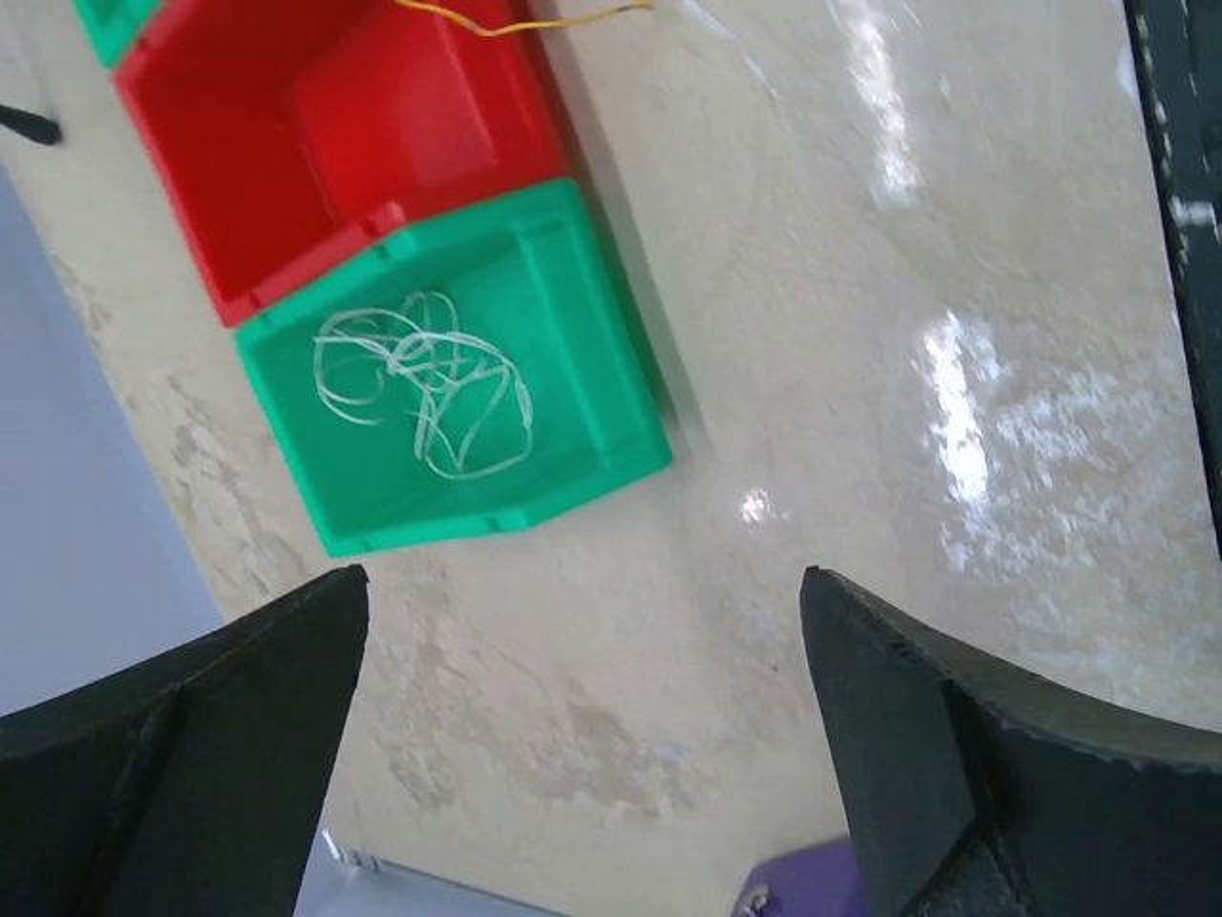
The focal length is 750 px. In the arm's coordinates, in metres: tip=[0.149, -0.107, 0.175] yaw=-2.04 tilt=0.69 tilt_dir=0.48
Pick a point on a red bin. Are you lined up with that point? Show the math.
Red bin: pixel (308, 125)
Spot straight below the gripper: (855, 361)
Offset right in the image ≈ -0.290 m
Offset up in the image ≈ 0.074 m
Image right, in the arm's axes = (cos(yaw), sin(yaw)) = (cos(-2.04), sin(-2.04)) = (-0.452, -0.892)
Image up, in the arm's axes = (-sin(yaw), cos(yaw)) = (0.892, -0.452)
Move = offset right × image right + offset up × image up = -0.290 × (-0.452, -0.892) + 0.074 × (0.892, -0.452) = (0.197, 0.225) m
Goal = tip + move = (0.149, -0.107) + (0.197, 0.225) = (0.346, 0.118) m
Distance to move = √(0.197² + 0.225²) = 0.299 m
Lined up (within 0.02 m)? 0.299 ≥ 0.02, so no
